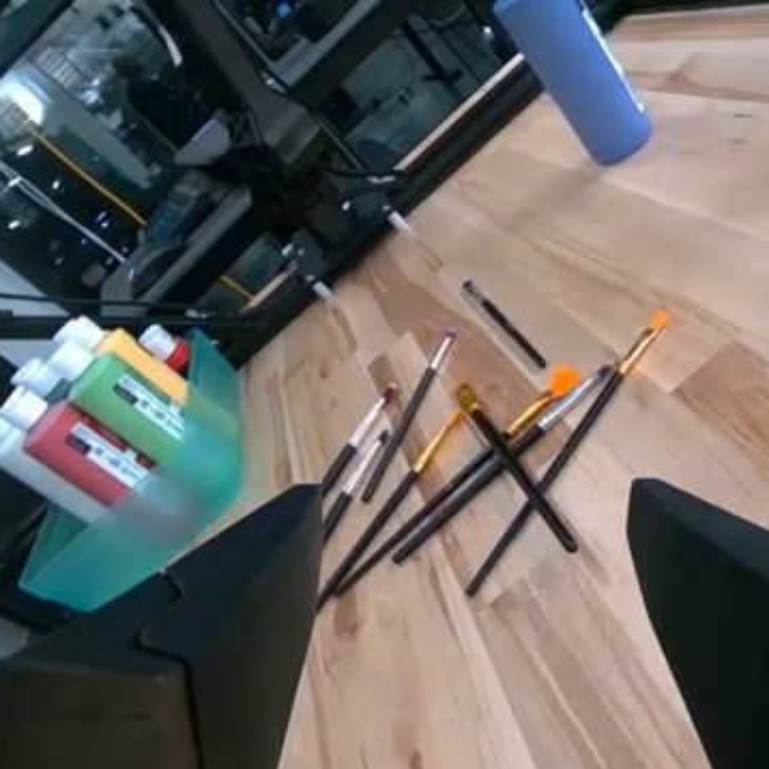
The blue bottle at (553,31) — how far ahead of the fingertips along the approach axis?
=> 15.9 inches
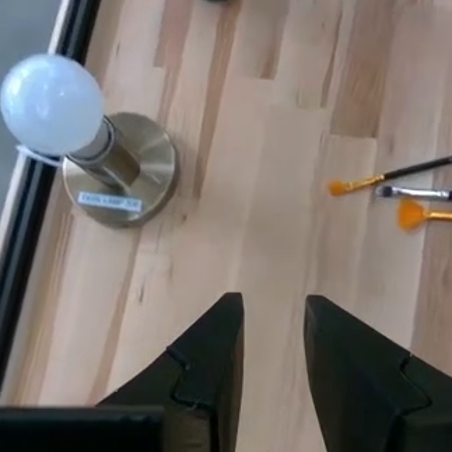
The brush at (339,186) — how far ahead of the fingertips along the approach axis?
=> 9.9 inches
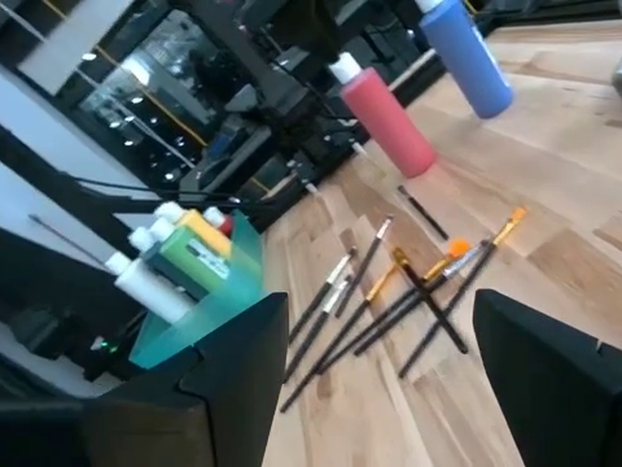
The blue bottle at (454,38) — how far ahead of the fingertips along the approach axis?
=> 15.8 inches
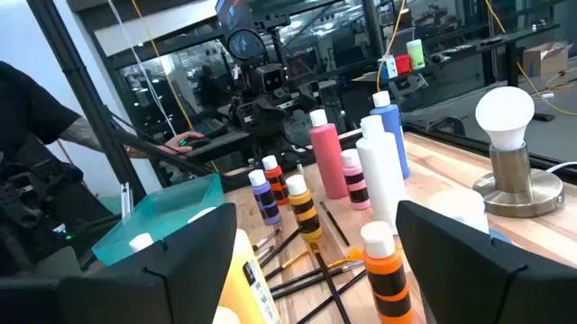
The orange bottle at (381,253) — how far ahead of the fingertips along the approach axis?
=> 4.3 inches
